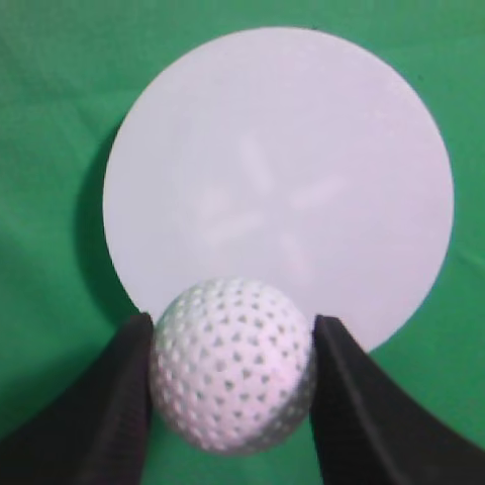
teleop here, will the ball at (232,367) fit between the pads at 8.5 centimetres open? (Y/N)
Y
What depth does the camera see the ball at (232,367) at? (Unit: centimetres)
Approximately 10.0 centimetres.
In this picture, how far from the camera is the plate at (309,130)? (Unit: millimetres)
Maybe 172 millimetres.
